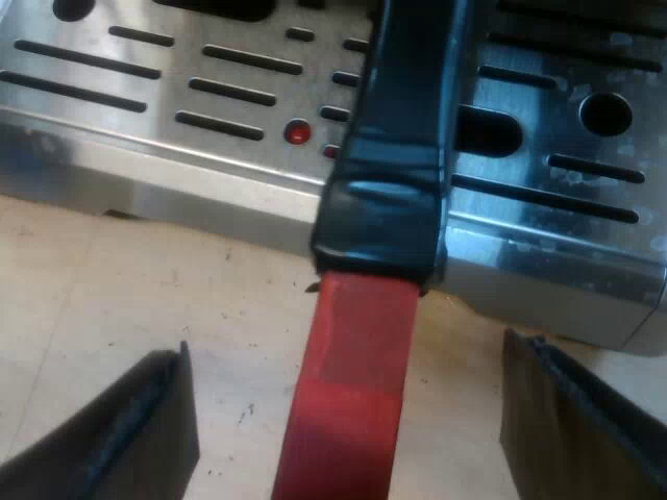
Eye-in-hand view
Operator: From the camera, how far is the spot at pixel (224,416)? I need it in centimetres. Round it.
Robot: roughly 27 cm
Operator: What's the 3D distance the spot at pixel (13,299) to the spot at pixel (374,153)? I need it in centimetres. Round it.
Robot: roughly 23 cm
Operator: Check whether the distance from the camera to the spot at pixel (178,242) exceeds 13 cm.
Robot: yes
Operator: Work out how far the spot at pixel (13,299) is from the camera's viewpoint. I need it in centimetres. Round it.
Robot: roughly 29 cm
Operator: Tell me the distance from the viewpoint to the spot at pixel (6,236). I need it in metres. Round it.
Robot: roughly 0.30 m
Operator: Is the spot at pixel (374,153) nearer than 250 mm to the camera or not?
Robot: yes
